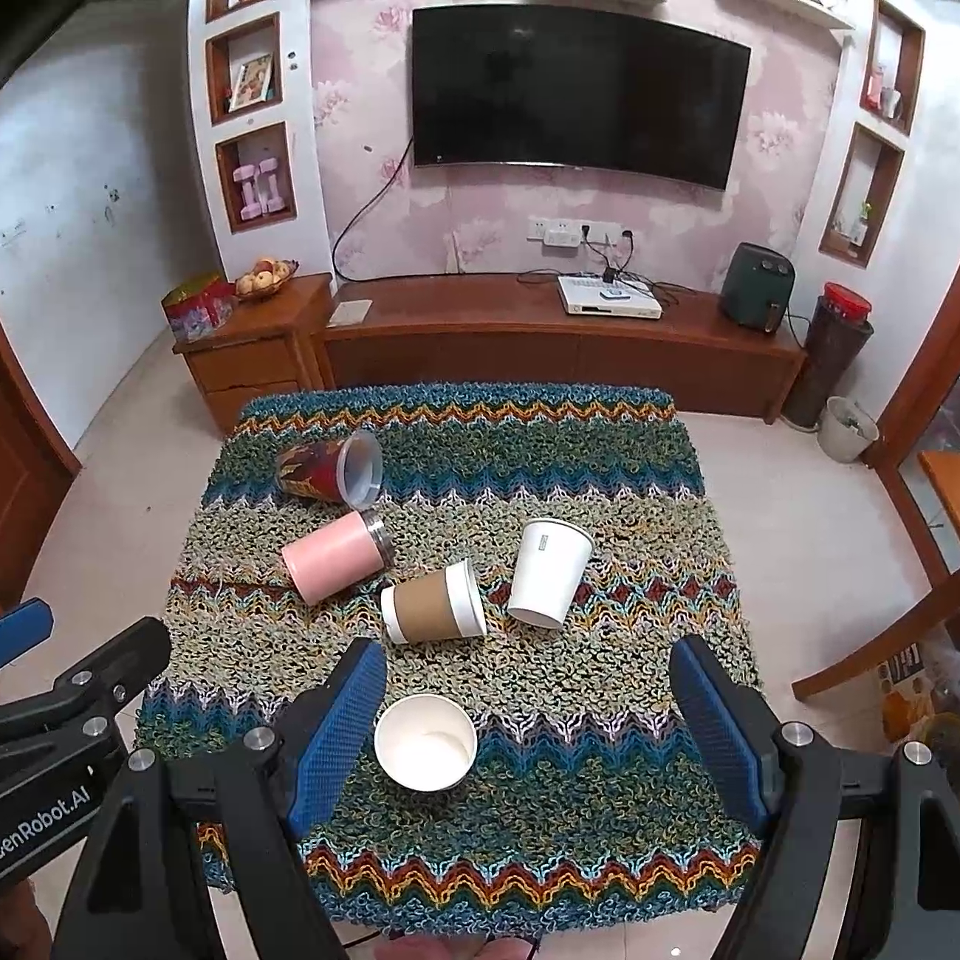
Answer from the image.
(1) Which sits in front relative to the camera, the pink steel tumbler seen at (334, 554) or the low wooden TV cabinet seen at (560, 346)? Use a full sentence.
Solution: From the camera's viewpoint, the closer of the pink steel tumbler seen at (334, 554) and the low wooden TV cabinet seen at (560, 346) is the pink steel tumbler.
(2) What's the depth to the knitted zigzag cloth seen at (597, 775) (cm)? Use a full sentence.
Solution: In camera coordinates, the knitted zigzag cloth seen at (597, 775) has a depth of 34 cm.
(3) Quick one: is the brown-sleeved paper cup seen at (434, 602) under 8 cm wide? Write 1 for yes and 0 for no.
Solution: 1
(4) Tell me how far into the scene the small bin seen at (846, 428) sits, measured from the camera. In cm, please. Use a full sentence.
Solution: The camera sees the small bin seen at (846, 428) at a depth of 144 cm.
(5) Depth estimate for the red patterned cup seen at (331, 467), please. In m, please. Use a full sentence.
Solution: The distance from the camera to the red patterned cup seen at (331, 467) is 0.44 m.
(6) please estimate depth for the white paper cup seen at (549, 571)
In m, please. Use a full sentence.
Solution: The white paper cup seen at (549, 571) lies at roughly 0.40 m from the camera.
